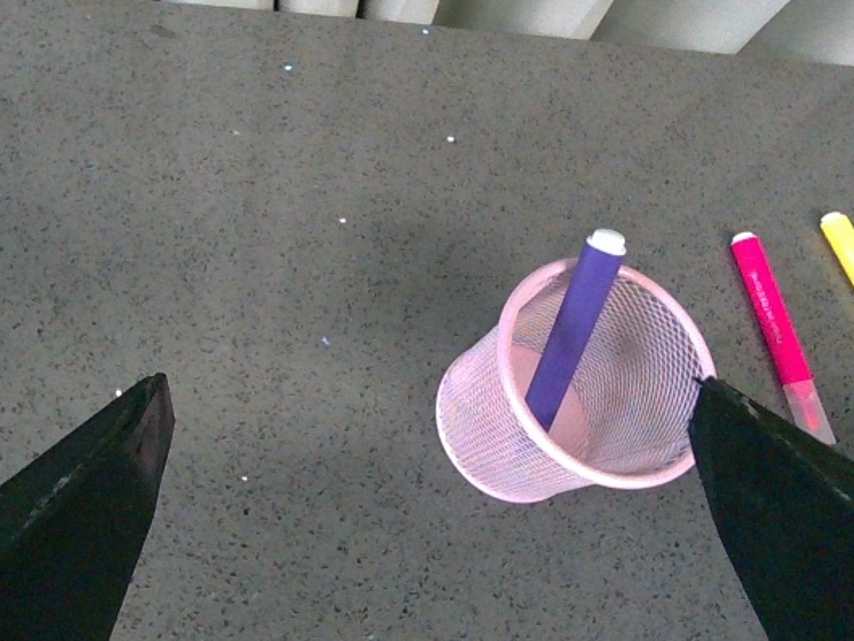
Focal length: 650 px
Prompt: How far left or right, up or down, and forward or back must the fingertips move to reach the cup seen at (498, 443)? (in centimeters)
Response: 4.2cm right, then 11.4cm down, then 10.5cm forward

